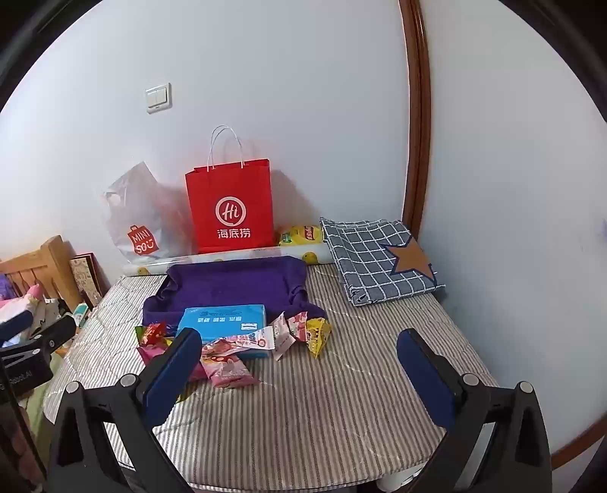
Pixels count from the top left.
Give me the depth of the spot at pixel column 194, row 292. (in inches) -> around 20.9 inches
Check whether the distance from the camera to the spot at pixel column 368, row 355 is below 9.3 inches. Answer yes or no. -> no
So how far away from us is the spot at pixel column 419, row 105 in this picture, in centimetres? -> around 53.1 centimetres
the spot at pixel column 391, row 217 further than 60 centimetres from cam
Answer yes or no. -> yes
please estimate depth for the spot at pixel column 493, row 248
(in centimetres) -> around 40.1 centimetres
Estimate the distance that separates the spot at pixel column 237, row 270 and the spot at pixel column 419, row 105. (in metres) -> around 0.742 metres
